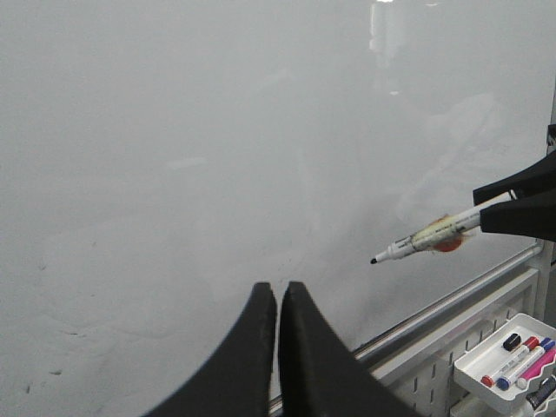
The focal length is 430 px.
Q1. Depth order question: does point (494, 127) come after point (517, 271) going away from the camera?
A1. no

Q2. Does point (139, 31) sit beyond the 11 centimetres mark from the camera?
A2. yes

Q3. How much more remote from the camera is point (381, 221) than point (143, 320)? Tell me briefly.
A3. Point (381, 221) is farther by 13.7 centimetres.

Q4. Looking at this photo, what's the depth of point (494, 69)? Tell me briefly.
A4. It's 51.0 centimetres away.

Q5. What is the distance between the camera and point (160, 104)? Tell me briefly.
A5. Roughly 27.9 centimetres.

